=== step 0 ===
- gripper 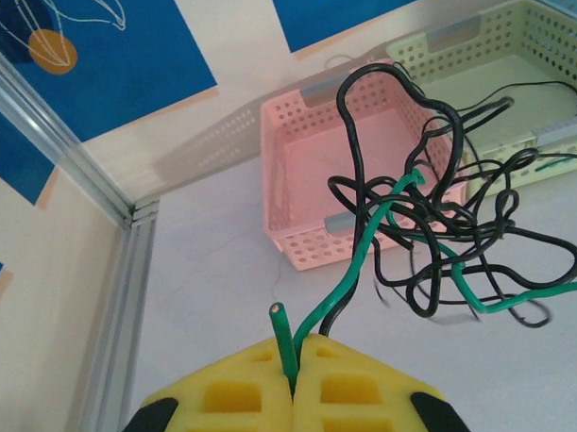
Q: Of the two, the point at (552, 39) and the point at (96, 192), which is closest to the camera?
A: point at (552, 39)
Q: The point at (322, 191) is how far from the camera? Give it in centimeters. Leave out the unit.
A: 51.7
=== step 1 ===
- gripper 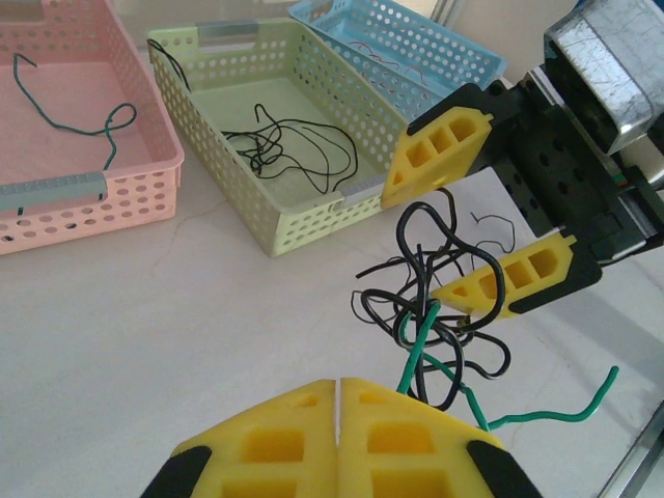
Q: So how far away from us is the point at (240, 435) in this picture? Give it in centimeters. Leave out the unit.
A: 6.8
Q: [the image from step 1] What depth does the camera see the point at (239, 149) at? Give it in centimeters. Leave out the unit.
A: 47.6
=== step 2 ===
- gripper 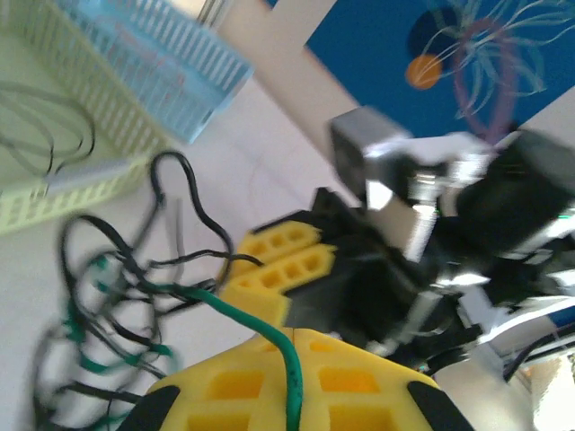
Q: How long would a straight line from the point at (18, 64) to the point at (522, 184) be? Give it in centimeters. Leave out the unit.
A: 54.4
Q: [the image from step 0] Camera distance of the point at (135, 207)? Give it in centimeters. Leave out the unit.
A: 70.1
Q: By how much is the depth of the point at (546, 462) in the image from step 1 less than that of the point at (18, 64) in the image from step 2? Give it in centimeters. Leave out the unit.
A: 7.8
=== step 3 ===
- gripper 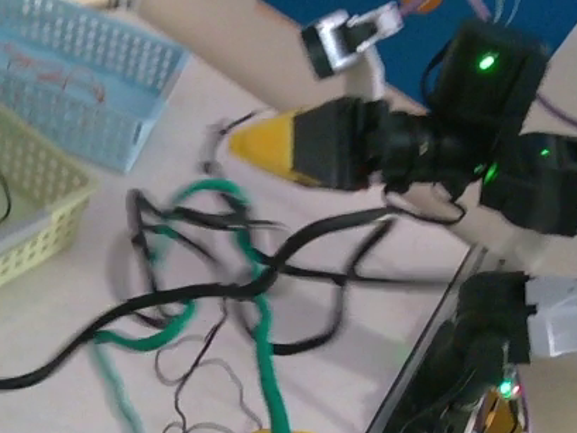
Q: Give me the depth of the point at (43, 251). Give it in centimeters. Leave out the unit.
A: 50.0
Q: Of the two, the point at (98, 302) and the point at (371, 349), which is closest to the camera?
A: point at (98, 302)
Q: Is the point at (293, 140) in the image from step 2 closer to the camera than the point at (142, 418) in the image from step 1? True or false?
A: false
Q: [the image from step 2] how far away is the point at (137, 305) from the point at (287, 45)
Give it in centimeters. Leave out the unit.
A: 65.7
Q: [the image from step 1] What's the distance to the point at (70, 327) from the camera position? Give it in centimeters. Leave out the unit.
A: 31.5
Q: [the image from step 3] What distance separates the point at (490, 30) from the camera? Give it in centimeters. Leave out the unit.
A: 35.4
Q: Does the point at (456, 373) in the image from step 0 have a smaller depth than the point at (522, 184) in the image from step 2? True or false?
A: false
